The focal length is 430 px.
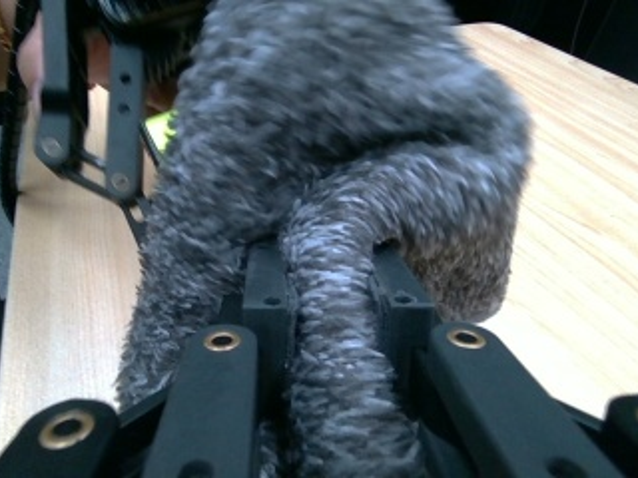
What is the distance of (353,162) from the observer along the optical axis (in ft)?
0.29

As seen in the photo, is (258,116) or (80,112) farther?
(80,112)

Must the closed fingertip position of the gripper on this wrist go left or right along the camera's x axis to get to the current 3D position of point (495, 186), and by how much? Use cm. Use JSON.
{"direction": "right", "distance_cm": 3.6}

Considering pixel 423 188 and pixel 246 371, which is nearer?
pixel 246 371

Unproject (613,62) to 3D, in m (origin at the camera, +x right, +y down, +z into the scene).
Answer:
(0.759, -0.458, 1.185)

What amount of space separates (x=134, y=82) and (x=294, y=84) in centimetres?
7.9

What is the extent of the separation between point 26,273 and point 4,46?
0.14m

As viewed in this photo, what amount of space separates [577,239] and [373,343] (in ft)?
0.88

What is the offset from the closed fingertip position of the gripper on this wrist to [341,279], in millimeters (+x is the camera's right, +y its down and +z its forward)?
(5, 1, -30)

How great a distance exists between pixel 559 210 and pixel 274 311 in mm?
298

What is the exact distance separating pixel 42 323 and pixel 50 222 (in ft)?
0.27

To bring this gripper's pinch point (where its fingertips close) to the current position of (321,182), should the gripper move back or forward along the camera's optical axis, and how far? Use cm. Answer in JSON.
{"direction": "back", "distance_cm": 2.3}

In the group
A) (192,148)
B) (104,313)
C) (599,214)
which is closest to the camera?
(192,148)

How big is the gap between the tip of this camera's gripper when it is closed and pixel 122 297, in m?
0.15

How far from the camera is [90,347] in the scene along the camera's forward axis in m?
0.20

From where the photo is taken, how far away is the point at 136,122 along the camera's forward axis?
0.425ft

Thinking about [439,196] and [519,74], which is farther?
[519,74]

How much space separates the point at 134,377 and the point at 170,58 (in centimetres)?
10.9

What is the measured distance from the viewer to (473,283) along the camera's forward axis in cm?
10.7

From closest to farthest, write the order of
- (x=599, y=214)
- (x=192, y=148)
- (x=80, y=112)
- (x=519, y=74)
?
(x=192, y=148)
(x=80, y=112)
(x=599, y=214)
(x=519, y=74)

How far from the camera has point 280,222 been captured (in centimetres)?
9.1

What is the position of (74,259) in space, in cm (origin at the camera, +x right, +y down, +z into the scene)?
(-14.2, 1.2, 24.0)

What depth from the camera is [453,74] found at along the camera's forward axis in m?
0.09

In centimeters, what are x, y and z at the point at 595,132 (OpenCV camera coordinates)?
(24.3, -9.4, 40.2)

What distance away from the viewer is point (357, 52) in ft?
0.26

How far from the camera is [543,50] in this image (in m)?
0.55

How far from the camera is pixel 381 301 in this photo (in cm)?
7.9
